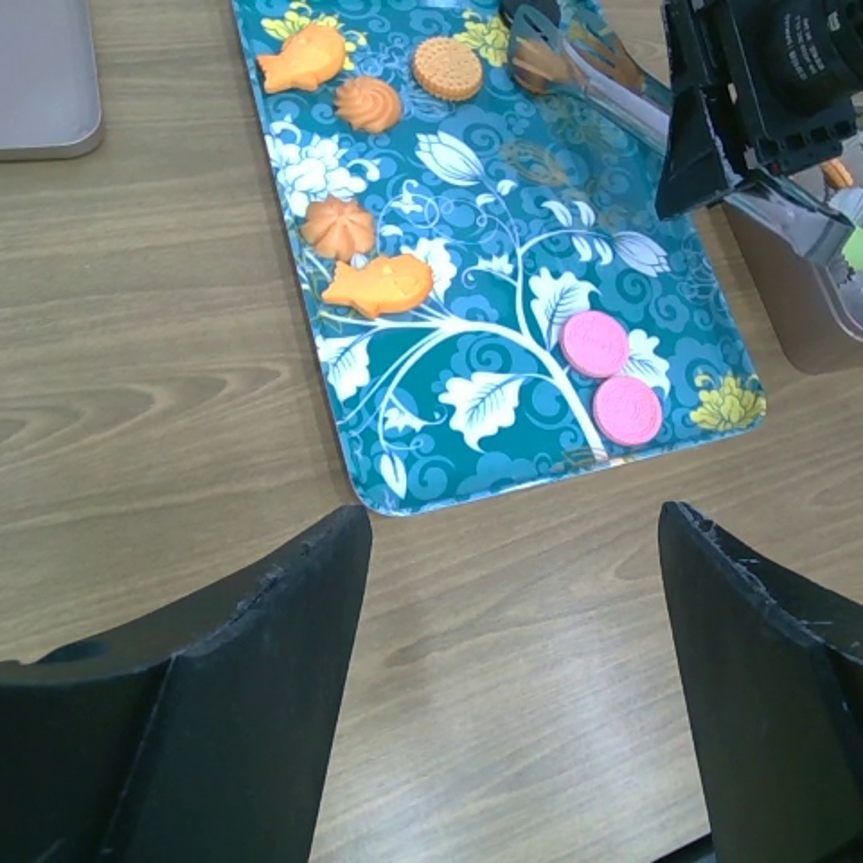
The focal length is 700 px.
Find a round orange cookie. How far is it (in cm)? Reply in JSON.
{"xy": [448, 71], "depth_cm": 45.9}
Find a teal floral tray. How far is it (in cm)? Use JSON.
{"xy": [520, 193], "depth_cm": 45.7}
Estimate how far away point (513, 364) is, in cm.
41.2
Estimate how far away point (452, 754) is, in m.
0.34
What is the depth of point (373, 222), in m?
0.41
